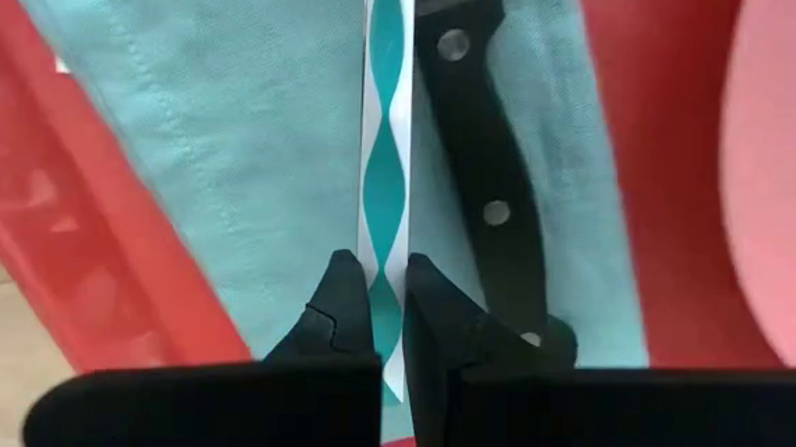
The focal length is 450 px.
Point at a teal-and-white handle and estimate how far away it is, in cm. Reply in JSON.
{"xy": [383, 236], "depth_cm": 9.5}
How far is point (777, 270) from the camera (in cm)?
10.3
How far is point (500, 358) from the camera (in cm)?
6.0
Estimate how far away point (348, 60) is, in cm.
10.3
